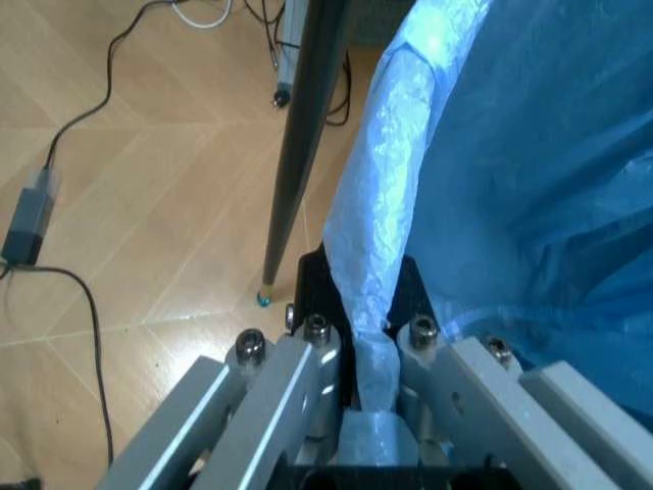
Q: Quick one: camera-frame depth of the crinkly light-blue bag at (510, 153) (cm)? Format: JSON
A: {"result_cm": 18.2}
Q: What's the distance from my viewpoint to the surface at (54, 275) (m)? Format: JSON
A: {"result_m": 0.736}
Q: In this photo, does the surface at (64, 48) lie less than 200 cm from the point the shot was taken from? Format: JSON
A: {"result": true}
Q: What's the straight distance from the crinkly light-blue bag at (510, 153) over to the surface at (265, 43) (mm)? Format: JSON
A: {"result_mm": 977}
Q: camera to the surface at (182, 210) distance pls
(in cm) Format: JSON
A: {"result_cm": 83.0}
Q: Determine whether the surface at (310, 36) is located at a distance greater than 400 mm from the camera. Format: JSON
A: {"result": false}
